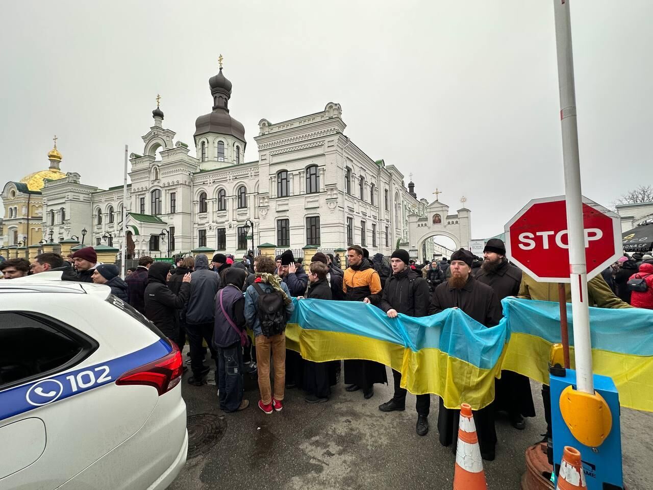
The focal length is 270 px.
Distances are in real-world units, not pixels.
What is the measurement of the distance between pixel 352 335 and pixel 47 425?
3272 mm

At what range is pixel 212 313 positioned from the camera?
183 inches

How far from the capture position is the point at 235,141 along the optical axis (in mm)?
34531

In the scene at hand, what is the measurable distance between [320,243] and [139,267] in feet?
57.0

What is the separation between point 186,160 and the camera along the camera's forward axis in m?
29.8

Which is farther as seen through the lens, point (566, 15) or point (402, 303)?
point (402, 303)

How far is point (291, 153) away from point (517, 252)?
913 inches

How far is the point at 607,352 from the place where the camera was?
2.68 metres

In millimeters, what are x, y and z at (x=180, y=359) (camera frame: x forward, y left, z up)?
(2385, 1273, -998)

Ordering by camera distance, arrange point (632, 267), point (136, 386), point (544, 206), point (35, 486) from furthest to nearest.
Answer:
1. point (632, 267)
2. point (544, 206)
3. point (136, 386)
4. point (35, 486)

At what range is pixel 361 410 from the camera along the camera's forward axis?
12.8 ft

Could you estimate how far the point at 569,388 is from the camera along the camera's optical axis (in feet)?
6.27

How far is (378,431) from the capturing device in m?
3.40

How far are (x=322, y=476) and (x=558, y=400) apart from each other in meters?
2.19

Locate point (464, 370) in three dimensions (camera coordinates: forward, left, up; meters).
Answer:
(3.02, -1.52, -1.38)

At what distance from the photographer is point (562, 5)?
6.80 feet

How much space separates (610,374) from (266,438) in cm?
369

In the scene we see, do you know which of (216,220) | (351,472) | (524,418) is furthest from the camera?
(216,220)

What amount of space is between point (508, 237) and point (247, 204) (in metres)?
27.5

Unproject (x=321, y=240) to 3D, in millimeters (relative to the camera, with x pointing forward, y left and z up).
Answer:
(22516, 441, 399)

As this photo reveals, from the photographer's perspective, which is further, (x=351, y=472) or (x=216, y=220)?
(x=216, y=220)

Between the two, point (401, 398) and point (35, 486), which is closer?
point (35, 486)

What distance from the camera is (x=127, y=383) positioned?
1.91m
